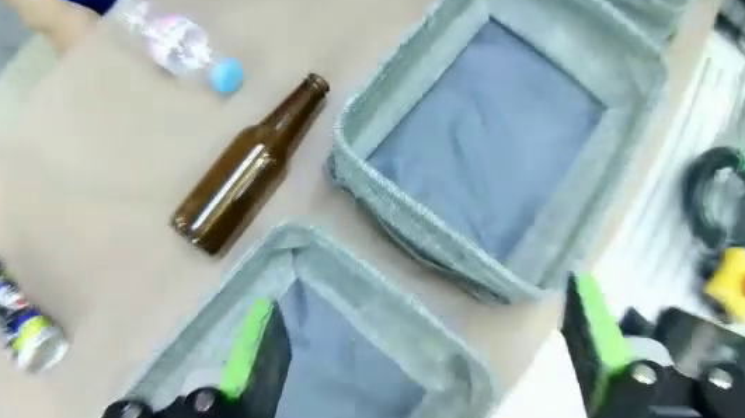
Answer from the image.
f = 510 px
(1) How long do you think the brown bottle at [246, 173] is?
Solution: About 7.3 in.
